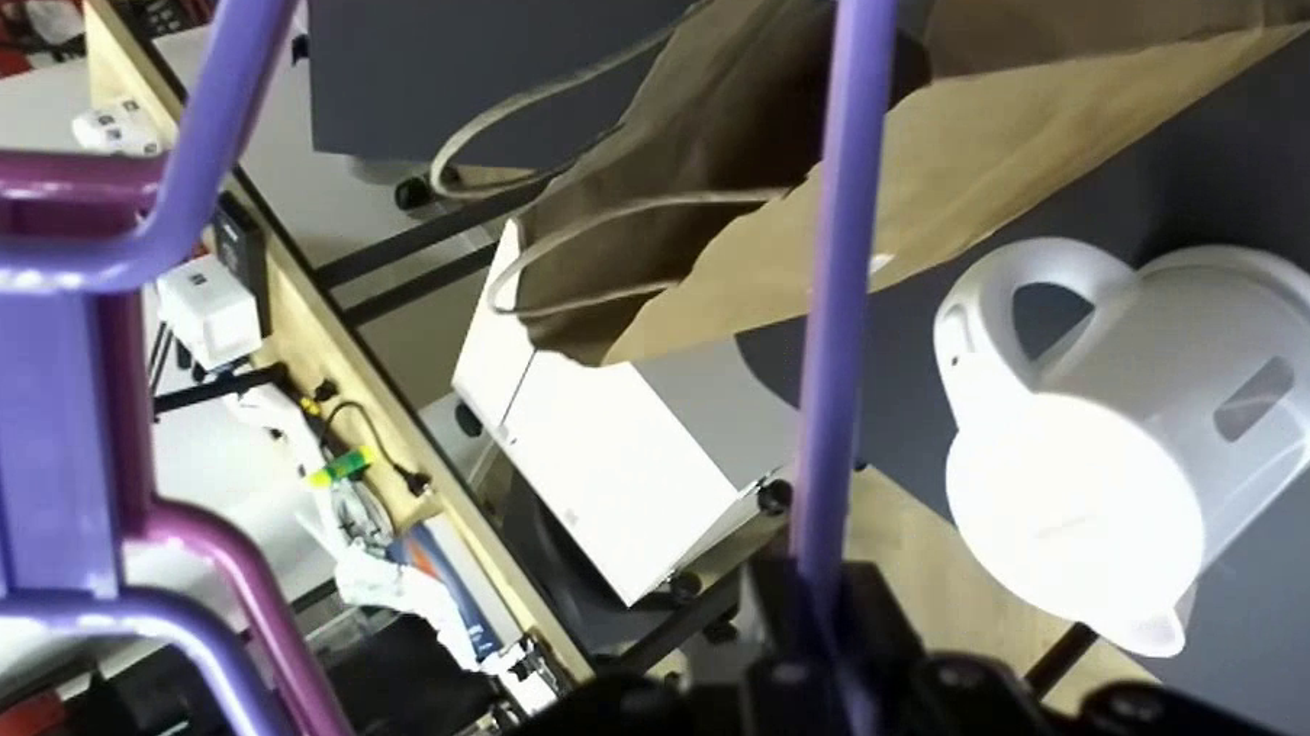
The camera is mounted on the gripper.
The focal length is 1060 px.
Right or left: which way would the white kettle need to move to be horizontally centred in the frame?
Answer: Left.
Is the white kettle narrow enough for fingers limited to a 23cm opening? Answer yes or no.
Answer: Yes.
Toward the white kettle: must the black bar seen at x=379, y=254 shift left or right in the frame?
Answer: Right.
